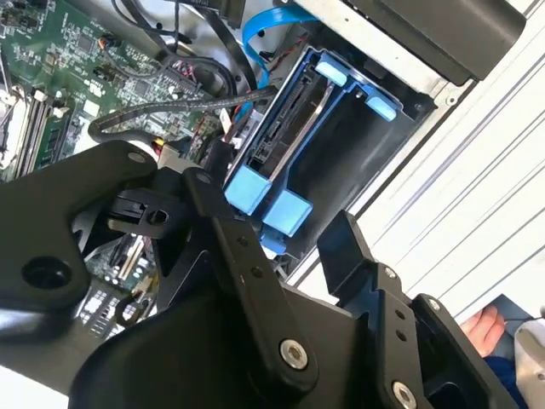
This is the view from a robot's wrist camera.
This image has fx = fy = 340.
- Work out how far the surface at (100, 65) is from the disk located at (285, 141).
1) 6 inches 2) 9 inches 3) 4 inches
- 2
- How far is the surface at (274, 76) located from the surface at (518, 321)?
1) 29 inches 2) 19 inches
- 1
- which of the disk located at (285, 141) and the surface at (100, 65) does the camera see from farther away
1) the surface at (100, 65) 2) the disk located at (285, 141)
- 1
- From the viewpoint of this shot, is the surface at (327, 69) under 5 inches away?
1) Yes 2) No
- 2
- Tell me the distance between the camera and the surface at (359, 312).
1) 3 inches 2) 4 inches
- 2
